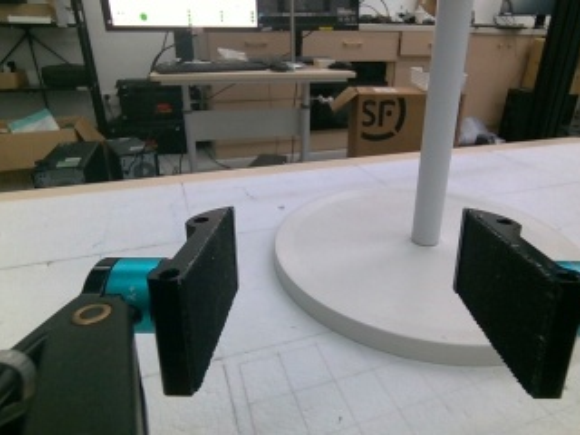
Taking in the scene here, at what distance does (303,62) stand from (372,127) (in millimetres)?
431

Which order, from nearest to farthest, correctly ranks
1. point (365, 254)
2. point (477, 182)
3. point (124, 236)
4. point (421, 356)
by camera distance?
1. point (421, 356)
2. point (365, 254)
3. point (124, 236)
4. point (477, 182)

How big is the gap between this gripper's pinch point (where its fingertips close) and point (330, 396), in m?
0.09

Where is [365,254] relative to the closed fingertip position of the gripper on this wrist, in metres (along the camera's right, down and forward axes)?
(0.033, 0.018, 0.142)

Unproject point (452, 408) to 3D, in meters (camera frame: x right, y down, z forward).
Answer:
(0.068, 0.081, 0.162)

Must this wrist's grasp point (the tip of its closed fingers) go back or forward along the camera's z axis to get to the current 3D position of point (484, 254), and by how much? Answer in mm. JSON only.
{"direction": "back", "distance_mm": 23}

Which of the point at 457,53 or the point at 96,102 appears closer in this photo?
the point at 457,53

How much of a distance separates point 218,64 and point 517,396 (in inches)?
64.89

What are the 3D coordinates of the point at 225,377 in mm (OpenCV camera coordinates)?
(-29, 73, 180)

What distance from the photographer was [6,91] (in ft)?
7.96

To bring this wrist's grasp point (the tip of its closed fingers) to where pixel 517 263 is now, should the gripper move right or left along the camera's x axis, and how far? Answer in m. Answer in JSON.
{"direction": "right", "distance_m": 0.029}

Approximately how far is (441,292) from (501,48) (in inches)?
130.09

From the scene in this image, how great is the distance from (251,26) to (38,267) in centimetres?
163.0

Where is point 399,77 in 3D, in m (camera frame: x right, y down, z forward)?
(0.749, -0.958, 2.638)

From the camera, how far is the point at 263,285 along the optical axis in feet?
0.80

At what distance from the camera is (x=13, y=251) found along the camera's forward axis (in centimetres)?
28.8

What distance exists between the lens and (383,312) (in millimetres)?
201

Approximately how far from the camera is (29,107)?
2.58 m

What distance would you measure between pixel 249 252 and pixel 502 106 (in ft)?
11.07

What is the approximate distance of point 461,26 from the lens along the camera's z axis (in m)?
0.21

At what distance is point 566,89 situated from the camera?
123.2 centimetres

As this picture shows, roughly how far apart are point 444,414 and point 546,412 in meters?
0.04

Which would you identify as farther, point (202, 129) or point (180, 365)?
point (202, 129)

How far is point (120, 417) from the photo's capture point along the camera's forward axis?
47 millimetres

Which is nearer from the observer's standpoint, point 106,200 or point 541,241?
point 541,241

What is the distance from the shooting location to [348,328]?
0.651 feet

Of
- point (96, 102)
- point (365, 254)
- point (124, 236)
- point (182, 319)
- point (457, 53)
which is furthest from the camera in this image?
point (96, 102)
